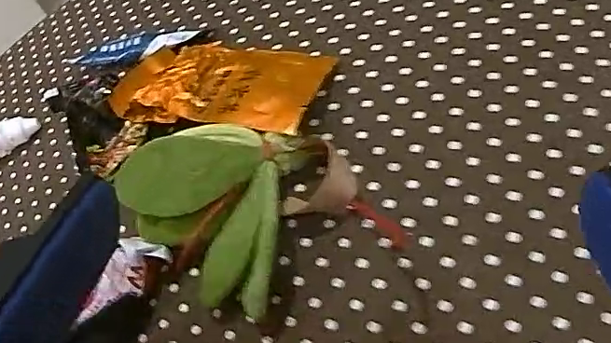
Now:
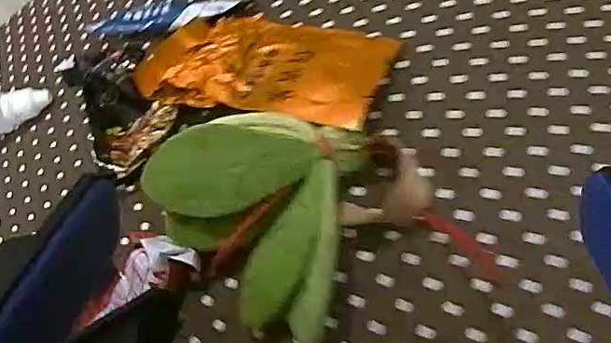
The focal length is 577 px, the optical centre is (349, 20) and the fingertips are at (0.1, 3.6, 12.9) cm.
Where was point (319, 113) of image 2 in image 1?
[263, 121]
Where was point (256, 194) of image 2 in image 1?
[212, 194]
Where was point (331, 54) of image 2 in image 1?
[275, 71]
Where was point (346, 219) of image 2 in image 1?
[286, 211]
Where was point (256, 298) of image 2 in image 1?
[212, 283]
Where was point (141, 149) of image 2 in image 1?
[116, 162]
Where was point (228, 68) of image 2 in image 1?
[187, 88]
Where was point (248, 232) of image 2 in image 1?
[207, 227]
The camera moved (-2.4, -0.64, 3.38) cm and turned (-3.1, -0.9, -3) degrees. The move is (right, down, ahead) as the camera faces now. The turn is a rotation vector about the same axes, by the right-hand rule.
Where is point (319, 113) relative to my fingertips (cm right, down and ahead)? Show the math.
Same point in image 1: (263, 121)
Lens distortion: small
Corrected for the turn = (263, 121) rotated by (3.1, 0.9, 3) degrees = (269, 85)
Parallax in x = 269 - 319 = -50 px
Pixels from centre = 269 - 349 = -80 px
Depth = (focal length * move right - pixels from centre * move ahead) / parallax = (577 * (-2.4) - (-80) * 3.38) / (-50) = (-1384.8 - (-270.4)) / (-50) = -1114.4 / (-50) = 22.3 cm
Right of the camera = (x - centre x) * depth / focal length = (319 - 349) * 22.3 / 577 = -1.2 cm
Down from the camera = (y - centre y) * depth / focal length = (113 - 20) * 22.3 / 577 = 3.6 cm
From the fingertips = (right, down, depth) - fingertips = (-1.2, 3.6, 22.3) - (0.1, 3.6, 12.9) = (-1.3, 0.0, 9.4) cm
If I closed now, would that point be between the fingertips? no
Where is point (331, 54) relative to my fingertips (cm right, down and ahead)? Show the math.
Same point in image 1: (275, 71)
Lens distortion: small
Corrected for the turn = (275, 71) rotated by (3.1, 0.9, 3) degrees = (283, 36)
Parallax in x = 283 - 331 = -48 px
Pixels from centre = 283 - 349 = -66 px
Depth = (focal length * move right - pixels from centre * move ahead) / parallax = (577 * (-2.4) - (-66) * 3.38) / (-48) = (-1384.8 - (-223.08)) / (-48) = -1161.72 / (-48) = 24.2 cm
Right of the camera = (x - centre x) * depth / focal length = (331 - 349) * 24.2 / 577 = -0.8 cm
Down from the camera = (y - centre y) * depth / focal length = (54 - 20) * 24.2 / 577 = 1.4 cm
From the fingertips = (right, down, depth) - fingertips = (-0.8, 1.4, 24.2) - (0.1, 3.6, 12.9) = (-0.9, -2.2, 11.3) cm
If I closed now, would that point be between the fingertips? no
